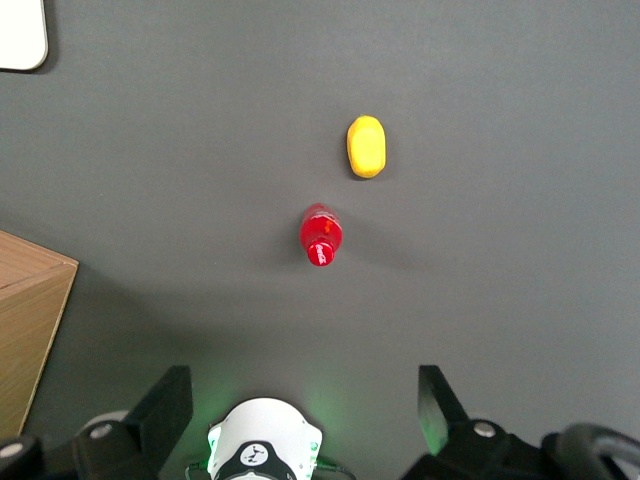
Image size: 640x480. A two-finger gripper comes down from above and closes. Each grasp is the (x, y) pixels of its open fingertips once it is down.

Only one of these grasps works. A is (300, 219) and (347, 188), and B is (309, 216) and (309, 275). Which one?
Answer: B

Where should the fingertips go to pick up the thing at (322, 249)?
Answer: [[290, 242], [350, 237]]

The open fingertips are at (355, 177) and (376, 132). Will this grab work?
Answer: No

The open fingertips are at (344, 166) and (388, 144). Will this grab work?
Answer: Yes

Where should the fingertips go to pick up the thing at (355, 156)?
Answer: [[340, 152], [389, 143]]

